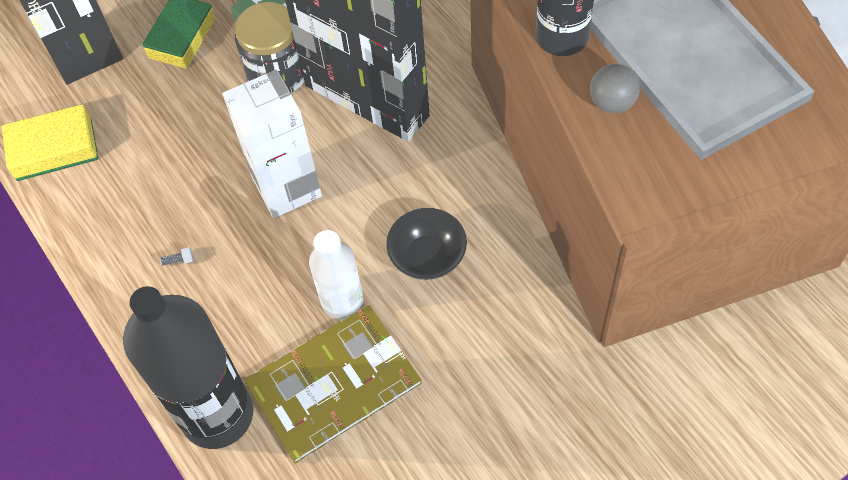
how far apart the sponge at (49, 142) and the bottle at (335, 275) approximately 0.48m
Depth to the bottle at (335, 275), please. approximately 1.26m
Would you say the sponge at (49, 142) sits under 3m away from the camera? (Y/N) Y
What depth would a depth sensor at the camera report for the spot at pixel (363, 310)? approximately 1.35m
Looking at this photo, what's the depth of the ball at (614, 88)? approximately 1.14m
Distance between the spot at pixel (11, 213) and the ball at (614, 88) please approximately 1.55m
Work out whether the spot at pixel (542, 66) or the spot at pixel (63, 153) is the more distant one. the spot at pixel (63, 153)
